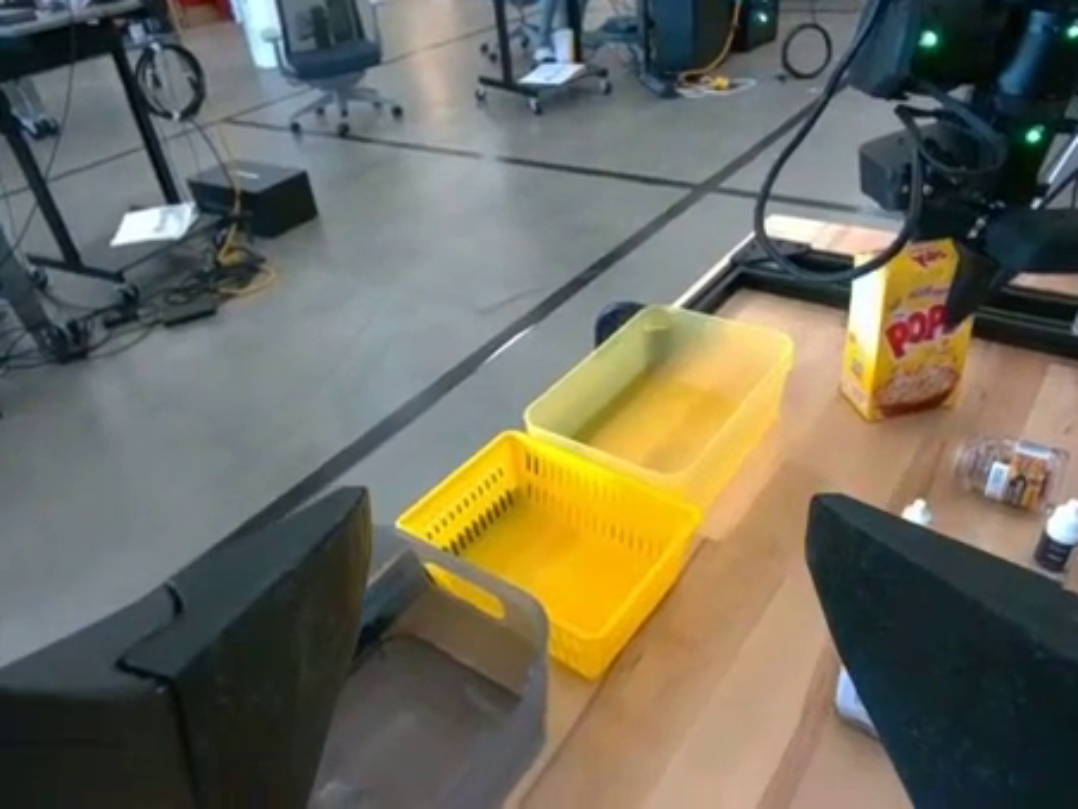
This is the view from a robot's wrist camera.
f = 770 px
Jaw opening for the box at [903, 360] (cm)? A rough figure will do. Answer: 8
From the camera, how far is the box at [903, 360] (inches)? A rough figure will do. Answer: 22
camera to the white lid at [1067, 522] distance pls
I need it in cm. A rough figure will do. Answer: 43
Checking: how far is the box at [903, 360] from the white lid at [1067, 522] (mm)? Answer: 159
